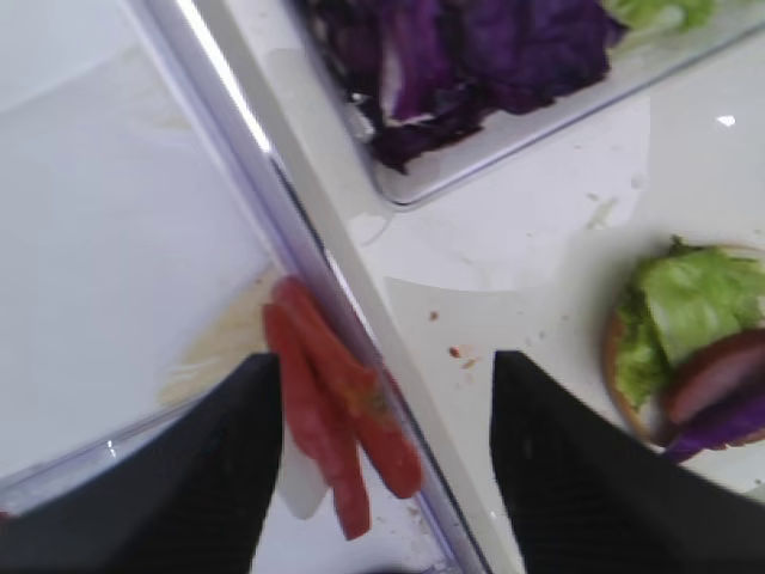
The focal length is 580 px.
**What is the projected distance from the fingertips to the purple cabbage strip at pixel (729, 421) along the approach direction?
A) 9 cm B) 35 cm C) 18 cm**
A)

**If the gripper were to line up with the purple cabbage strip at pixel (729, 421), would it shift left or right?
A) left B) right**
B)

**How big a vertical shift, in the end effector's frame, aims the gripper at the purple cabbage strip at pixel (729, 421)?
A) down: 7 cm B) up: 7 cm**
A)

